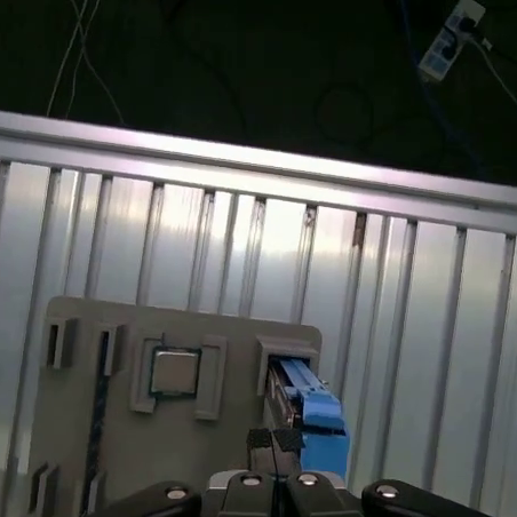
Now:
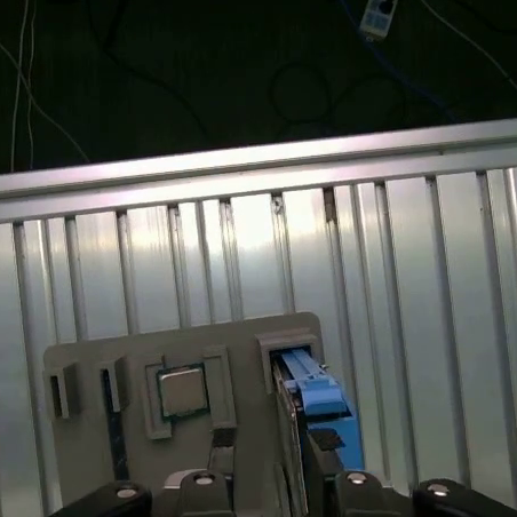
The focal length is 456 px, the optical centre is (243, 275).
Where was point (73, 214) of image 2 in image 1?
[112, 174]
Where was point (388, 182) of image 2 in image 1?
[420, 223]
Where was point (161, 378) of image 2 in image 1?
[158, 354]
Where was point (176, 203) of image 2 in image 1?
[214, 189]
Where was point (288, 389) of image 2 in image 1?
[287, 395]
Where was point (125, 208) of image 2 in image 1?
[163, 182]
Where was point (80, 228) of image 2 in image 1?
[115, 189]
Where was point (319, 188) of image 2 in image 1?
[354, 211]
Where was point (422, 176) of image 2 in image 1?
[454, 226]
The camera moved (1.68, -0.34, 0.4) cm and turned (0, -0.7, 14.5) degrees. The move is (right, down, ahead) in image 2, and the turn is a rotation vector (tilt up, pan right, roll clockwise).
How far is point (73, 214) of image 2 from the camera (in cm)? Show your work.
Same point in image 1: (112, 174)
Lens distortion: small
With the camera's turn undone = (112, 174) rotated by (0, 0.7, -14.5) degrees = (97, 210)
Shift in x = 97 - 73 = 24 px
Pixels from centre = 97 - 243 = -146 px
Depth = (focal length × move right - pixels from centre × move ahead) / shift = (456 × 1.68 - (-146) × 0.4) / 24 = (766.08 - (-58.4)) / 24 = 824.48 / 24 = 34.4 cm
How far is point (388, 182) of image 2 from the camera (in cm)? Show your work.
Same point in image 1: (420, 223)
Lens distortion: small
With the camera's turn undone = (420, 223) rotated by (0, 0.7, -14.5) degrees = (408, 179)
Shift in x = 408 - 388 = 20 px
Pixels from centre = 408 - 243 = 165 px
Depth = (focal length × move right - pixels from centre × move ahead) / shift = (456 × 1.68 - 165 × 0.4) / 20 = (766.08 - 66) / 20 = 700.08 / 20 = 35.0 cm
